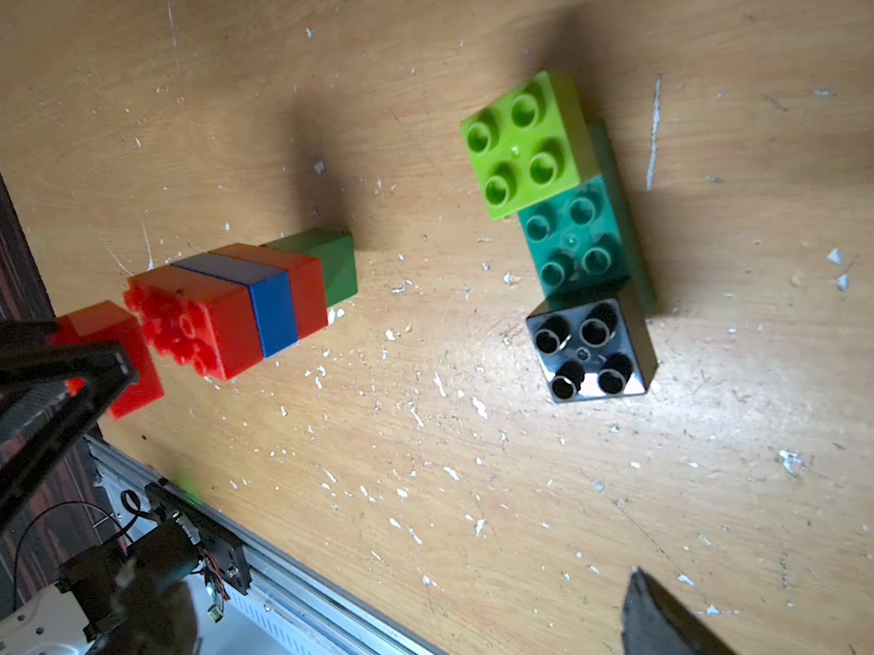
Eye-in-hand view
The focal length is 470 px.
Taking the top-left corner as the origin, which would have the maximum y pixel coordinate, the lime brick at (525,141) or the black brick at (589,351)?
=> the black brick
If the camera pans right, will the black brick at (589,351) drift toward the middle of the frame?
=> yes
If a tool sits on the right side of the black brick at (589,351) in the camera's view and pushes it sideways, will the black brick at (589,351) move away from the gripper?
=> no
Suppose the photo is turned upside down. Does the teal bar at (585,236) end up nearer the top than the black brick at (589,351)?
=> no
